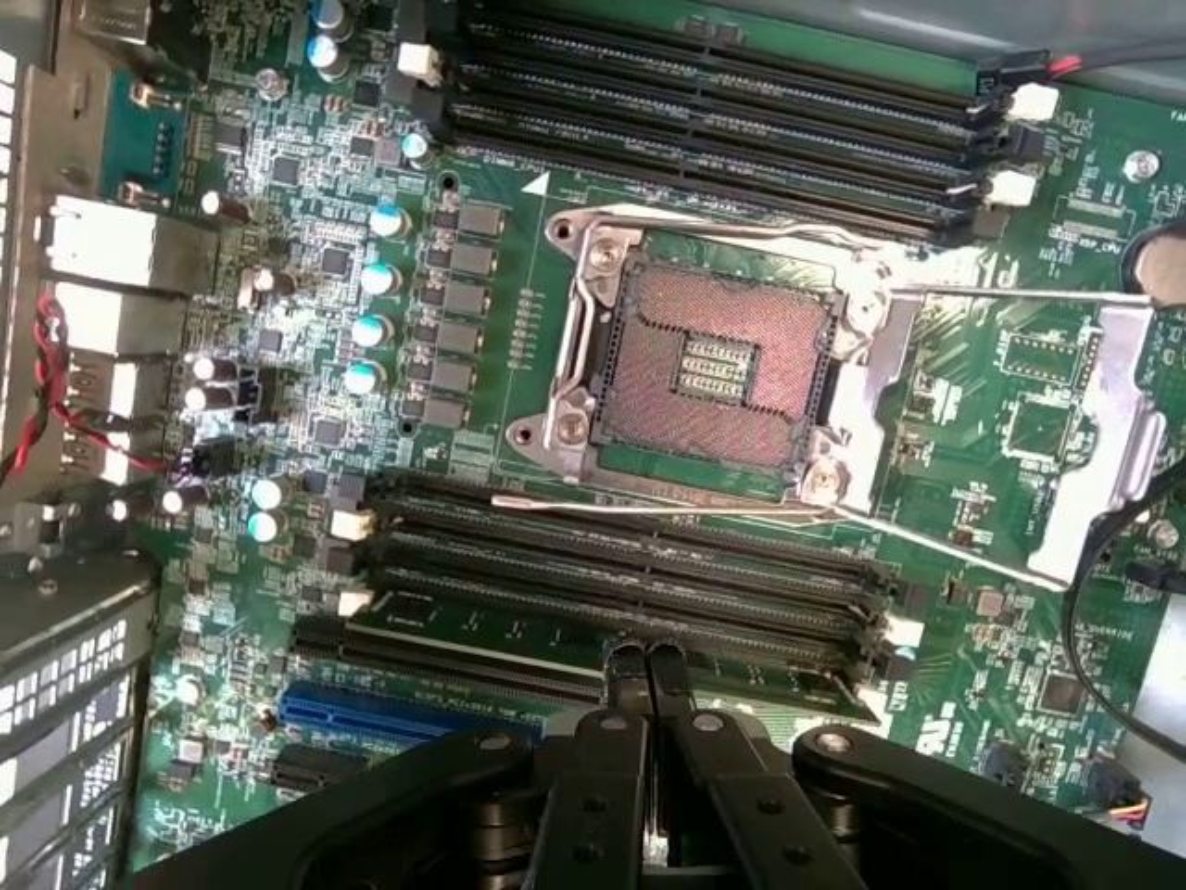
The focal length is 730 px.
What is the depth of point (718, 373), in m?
0.197
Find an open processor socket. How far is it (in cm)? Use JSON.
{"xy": [716, 362], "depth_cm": 19.7}
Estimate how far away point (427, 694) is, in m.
0.214
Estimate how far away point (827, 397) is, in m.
0.197
